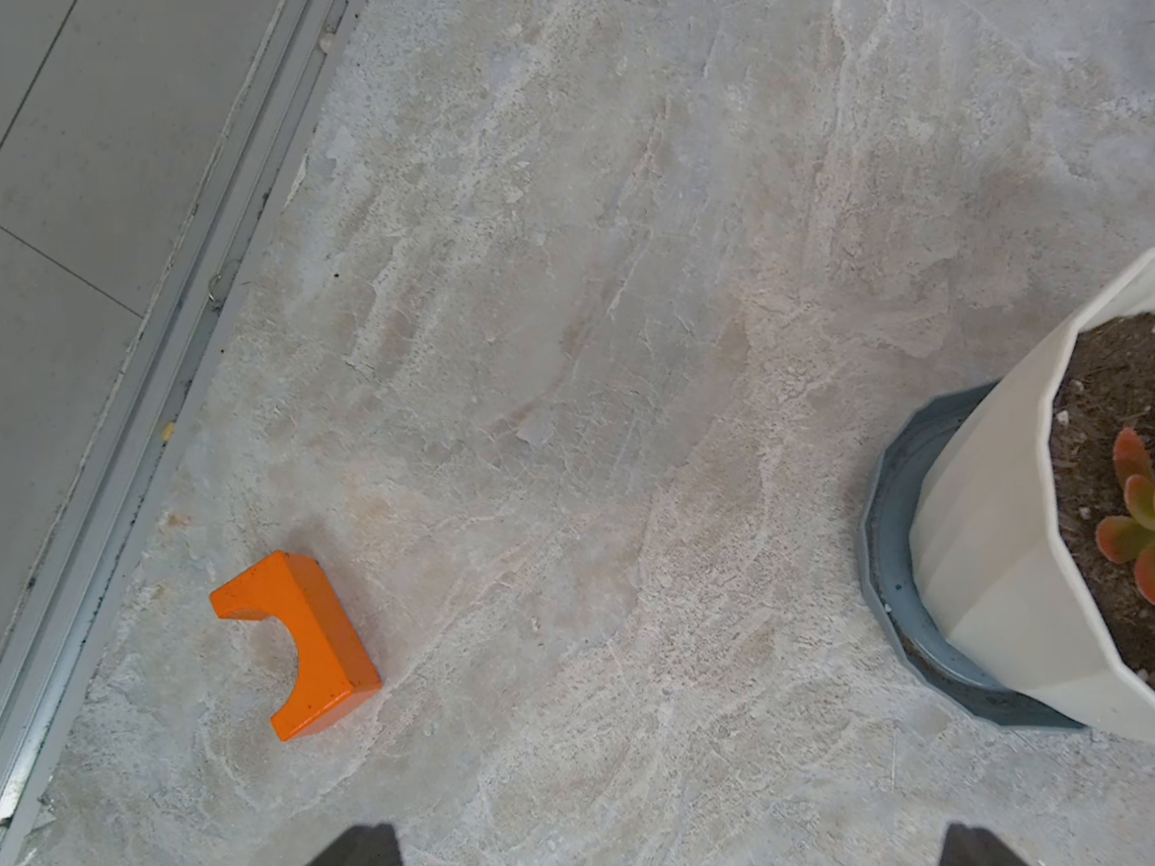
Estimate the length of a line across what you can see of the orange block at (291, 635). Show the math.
Real size: about 6.4 cm
Edges: (254, 566), (336, 720)
Size in the image = sqrt((336 - 254)^2 + (720 - 566)^2) = 174 px
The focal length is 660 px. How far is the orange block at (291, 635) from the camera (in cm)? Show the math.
Depth = focal length * real size / size in the image = 660 * 6.4 / 174 = 24.3 cm
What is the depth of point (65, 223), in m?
0.287
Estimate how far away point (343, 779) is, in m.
0.260
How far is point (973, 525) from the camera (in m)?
0.202
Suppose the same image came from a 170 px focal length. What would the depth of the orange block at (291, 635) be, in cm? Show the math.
Depth = focal length * real size / size in the image = 170 * 6.4 / 174 = 6.3 cm
